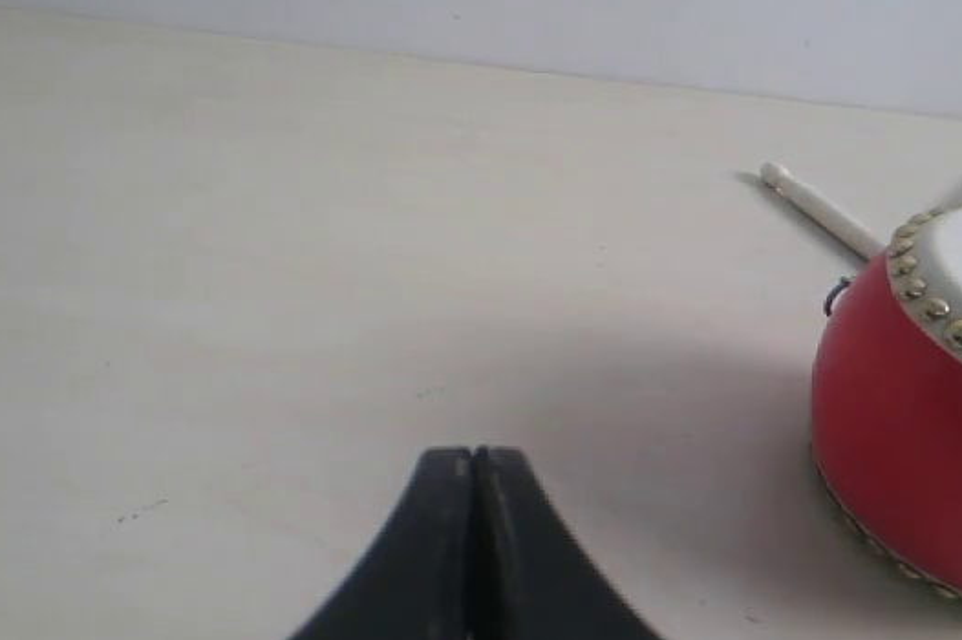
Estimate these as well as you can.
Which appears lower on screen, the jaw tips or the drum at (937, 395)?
the jaw tips
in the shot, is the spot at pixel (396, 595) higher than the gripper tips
no
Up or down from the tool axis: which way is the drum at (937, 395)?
down
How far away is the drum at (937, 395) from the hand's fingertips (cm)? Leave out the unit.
22.3
